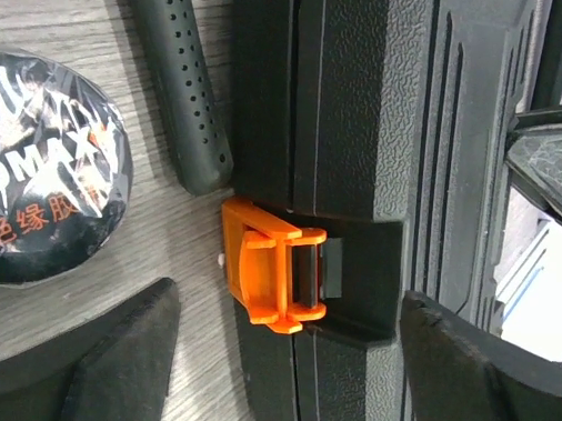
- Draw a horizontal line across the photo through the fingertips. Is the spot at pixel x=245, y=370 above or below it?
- In the photo, the spot at pixel x=245, y=370 is below the fingertips.
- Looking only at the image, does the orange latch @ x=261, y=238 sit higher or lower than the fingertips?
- In the image, the orange latch @ x=261, y=238 appears higher than the fingertips.
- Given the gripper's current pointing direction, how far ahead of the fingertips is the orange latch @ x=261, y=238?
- 2.0 cm in the pointing direction.
